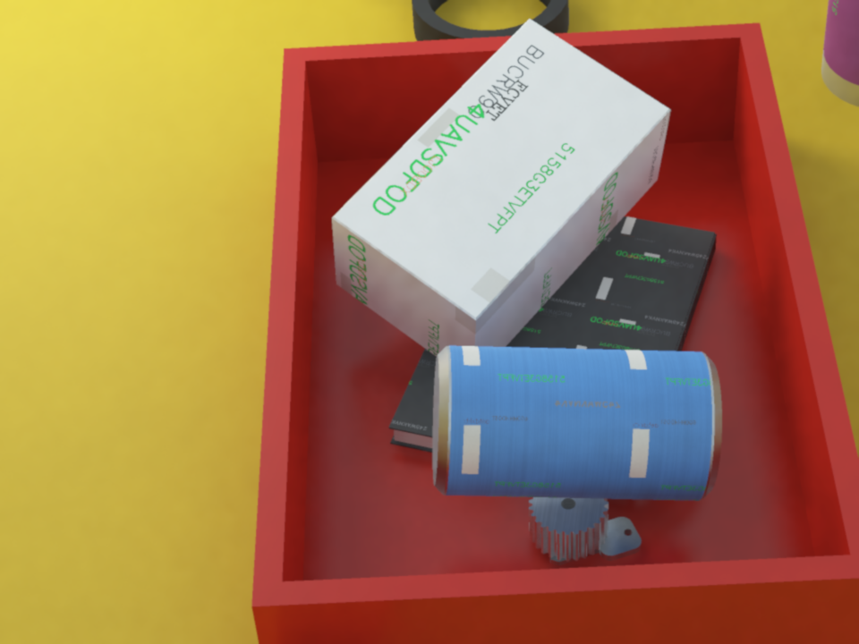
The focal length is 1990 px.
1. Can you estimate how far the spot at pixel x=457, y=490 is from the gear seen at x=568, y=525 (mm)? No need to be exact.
66 mm
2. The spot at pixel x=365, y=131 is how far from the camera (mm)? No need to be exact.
1118 mm
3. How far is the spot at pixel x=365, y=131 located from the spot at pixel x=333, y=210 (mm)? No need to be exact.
51 mm
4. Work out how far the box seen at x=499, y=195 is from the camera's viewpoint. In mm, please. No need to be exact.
964 mm
